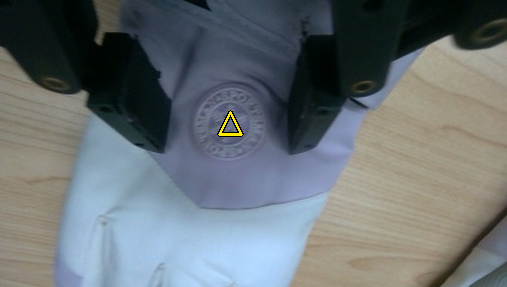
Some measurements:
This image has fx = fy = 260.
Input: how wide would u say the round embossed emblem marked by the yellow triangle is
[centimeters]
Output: Edge to edge, the round embossed emblem marked by the yellow triangle spans 2.7 centimeters.
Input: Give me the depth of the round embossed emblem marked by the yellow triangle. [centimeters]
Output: The image puts the round embossed emblem marked by the yellow triangle at a depth of 9.9 centimeters.
